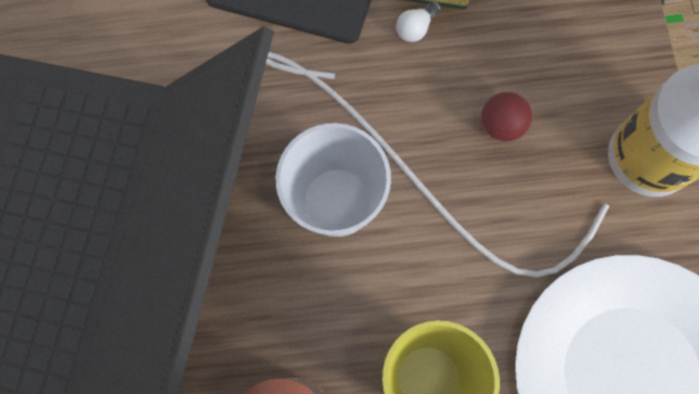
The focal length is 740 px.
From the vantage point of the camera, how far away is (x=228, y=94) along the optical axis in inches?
18.73

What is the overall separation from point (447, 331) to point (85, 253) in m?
0.29

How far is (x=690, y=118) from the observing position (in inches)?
19.19

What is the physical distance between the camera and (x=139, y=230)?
55.1cm

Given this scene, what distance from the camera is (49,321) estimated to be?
0.57m

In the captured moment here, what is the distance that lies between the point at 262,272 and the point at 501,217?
7.71 inches

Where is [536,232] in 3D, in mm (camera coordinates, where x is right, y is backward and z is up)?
(148, -595, -28)

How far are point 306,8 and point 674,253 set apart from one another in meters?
0.36

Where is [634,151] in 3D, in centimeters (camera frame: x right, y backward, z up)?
(20.9, -55.5, 3.4)

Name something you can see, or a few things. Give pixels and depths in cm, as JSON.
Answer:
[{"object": "plate", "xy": [639, 364], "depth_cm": 56.7}, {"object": "cup", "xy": [333, 179], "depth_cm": 60.4}]

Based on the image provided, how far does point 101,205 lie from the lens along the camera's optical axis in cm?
59.4

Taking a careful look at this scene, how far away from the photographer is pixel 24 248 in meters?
0.59

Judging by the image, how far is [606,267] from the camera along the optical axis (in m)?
0.57

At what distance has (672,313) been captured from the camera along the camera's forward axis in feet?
1.88
